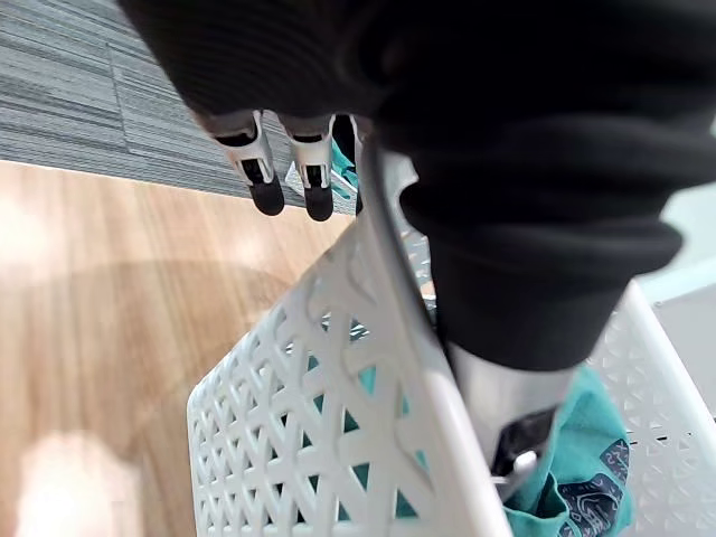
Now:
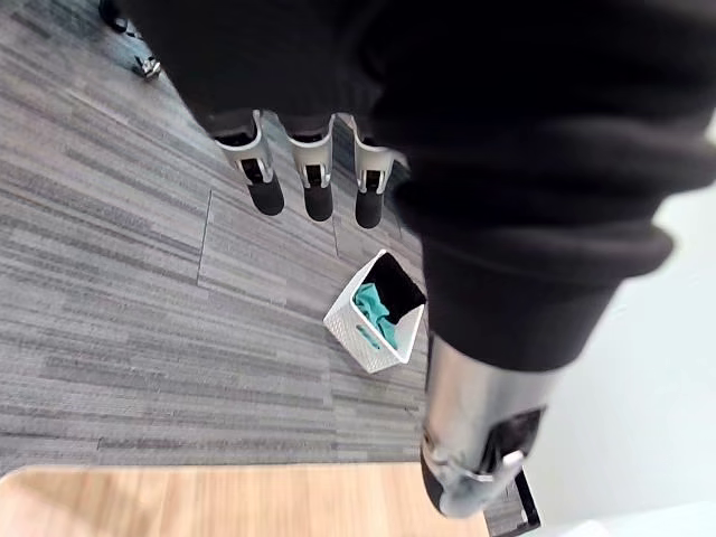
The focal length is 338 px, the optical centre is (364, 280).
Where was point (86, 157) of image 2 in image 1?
out of view
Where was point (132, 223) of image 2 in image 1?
[28, 92]
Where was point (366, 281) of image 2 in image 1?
hidden
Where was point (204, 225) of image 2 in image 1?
[114, 86]
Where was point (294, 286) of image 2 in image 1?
hidden
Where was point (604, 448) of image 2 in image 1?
hidden
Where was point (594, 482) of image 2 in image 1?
hidden
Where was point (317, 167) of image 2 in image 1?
on the gripper
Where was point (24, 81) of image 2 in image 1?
out of view
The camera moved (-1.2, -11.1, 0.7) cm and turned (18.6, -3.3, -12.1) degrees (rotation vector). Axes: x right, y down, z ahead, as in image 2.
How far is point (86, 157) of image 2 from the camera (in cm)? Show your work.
Same point in image 1: out of view, so can't triangulate
Estimated depth ~ 68.2 cm
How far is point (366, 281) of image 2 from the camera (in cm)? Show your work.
Same point in image 1: hidden, so can't triangulate
Estimated depth ~ 113.8 cm
